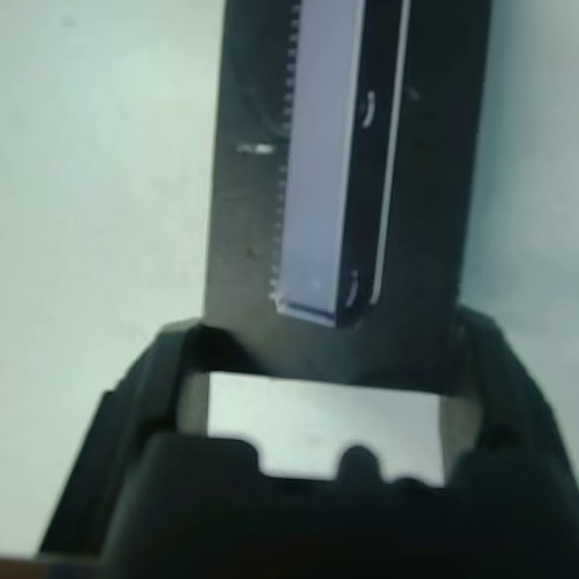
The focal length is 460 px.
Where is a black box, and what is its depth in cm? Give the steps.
Location: (351, 107)
Endpoints: (215, 166), (469, 188)
Apparent span = sqrt((469 - 215)**2 + (188 - 166)**2) = 255 px
True span ~ 5.6 cm
Distance = focal length * true span / apparent span = 460 * 5.6 / 255 = 10.1 cm
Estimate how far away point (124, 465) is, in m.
0.07
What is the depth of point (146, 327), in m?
0.17
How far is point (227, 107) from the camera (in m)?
0.10
